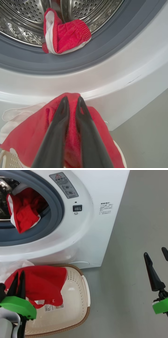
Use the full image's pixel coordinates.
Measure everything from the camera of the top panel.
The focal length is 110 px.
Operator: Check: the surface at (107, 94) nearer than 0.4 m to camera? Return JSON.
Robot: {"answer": true}
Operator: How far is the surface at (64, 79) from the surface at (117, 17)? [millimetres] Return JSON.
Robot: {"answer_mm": 146}
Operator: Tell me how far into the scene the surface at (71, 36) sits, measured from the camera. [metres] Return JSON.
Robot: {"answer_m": 0.208}
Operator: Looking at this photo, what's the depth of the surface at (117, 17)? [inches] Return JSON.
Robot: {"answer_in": 7.1}
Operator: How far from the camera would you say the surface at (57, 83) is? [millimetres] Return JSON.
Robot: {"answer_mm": 251}
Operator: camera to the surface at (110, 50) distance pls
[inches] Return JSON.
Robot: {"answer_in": 8.3}
